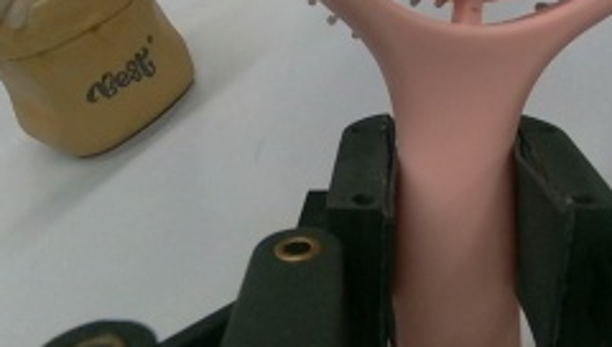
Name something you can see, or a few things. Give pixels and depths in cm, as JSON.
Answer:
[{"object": "pouch", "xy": [87, 39], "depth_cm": 24.6}]

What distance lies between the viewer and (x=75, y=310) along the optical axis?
0.229m

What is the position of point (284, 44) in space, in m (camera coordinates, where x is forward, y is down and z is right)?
(0.304, -0.071, -0.011)

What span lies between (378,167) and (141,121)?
0.694ft

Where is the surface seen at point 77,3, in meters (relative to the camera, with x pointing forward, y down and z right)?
(0.237, -0.070, -0.092)

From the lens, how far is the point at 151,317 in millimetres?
216

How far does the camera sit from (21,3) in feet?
0.744

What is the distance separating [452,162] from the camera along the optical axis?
8.6cm

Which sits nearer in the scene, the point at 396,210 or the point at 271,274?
the point at 271,274

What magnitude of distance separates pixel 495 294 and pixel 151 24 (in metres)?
0.224

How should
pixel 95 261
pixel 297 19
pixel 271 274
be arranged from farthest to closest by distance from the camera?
pixel 297 19, pixel 95 261, pixel 271 274

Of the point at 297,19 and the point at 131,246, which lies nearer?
the point at 131,246

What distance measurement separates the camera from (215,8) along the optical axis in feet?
1.138

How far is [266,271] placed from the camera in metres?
0.071

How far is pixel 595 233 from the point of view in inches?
2.77

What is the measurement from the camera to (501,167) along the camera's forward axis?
8.7 cm

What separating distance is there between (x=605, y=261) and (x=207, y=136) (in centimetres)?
22.0

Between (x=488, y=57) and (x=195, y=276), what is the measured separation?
0.548ft
